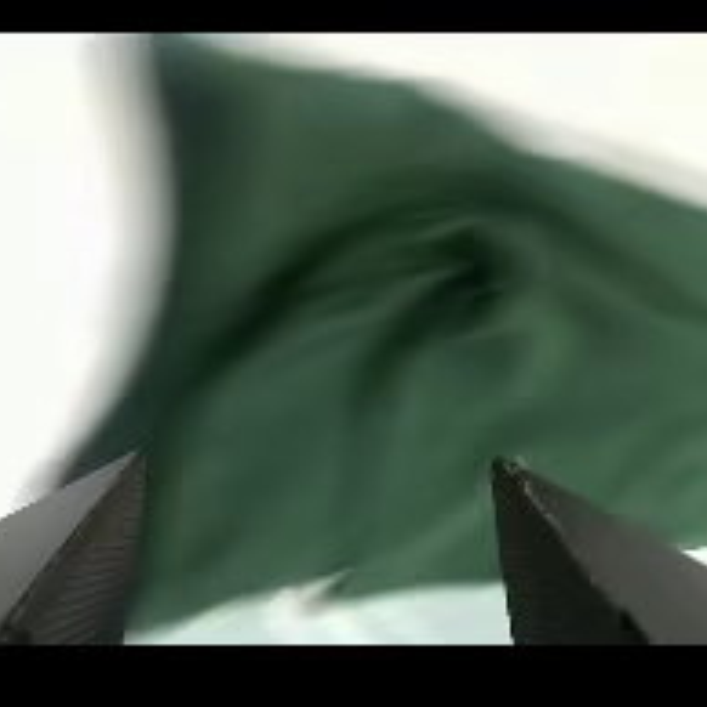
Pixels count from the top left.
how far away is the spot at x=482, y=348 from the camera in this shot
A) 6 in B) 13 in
B
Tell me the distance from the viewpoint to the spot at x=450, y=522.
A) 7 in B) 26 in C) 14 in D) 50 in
C
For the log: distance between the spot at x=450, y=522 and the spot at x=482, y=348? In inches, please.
3 in.
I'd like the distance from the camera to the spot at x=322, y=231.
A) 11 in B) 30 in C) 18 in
A
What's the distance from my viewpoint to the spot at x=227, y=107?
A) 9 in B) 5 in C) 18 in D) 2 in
A
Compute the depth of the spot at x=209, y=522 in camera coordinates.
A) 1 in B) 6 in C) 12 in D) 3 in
C
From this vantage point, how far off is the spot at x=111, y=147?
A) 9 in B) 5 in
A
